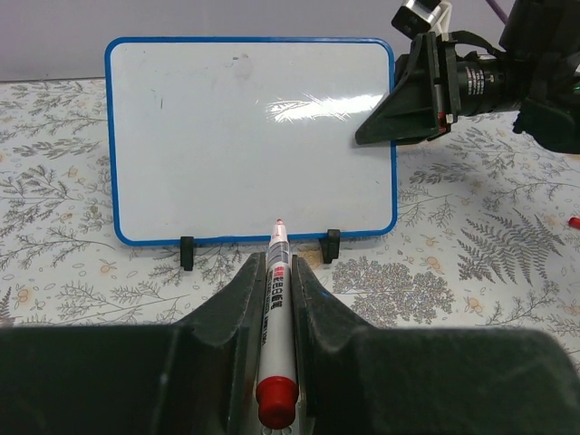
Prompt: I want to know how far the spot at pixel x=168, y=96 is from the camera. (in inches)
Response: Close to 14.1 in.

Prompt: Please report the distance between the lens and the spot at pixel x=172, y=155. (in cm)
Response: 36.3 cm.

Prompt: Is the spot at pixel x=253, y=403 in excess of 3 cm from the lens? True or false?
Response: True.

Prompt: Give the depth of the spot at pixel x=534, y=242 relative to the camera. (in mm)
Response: 426 mm from the camera.

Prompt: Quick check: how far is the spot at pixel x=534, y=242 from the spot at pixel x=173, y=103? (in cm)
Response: Approximately 44.6 cm.

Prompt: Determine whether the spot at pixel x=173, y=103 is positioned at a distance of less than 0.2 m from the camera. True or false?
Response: False.

